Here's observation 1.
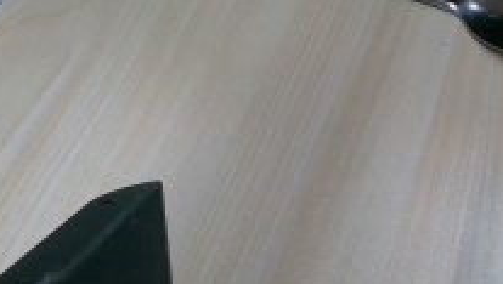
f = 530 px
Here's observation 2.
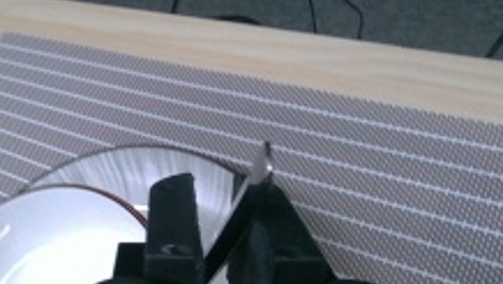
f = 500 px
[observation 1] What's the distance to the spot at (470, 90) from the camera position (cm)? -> 17.3
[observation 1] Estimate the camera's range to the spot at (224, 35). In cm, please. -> 19.4
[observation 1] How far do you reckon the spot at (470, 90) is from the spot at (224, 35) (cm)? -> 8.9
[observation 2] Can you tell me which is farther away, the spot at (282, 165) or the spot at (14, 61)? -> spot at (14, 61)
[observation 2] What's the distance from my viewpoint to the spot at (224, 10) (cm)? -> 125.6
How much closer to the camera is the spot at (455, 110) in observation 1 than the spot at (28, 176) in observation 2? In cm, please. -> 11.3
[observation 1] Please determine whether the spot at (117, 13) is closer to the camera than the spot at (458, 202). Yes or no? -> No.
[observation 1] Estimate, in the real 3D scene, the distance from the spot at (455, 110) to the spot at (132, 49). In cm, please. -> 11.3
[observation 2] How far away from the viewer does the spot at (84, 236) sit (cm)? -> 18.7
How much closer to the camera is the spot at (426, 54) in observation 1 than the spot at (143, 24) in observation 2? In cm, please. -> 14.5
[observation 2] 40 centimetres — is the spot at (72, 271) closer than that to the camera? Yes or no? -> Yes.
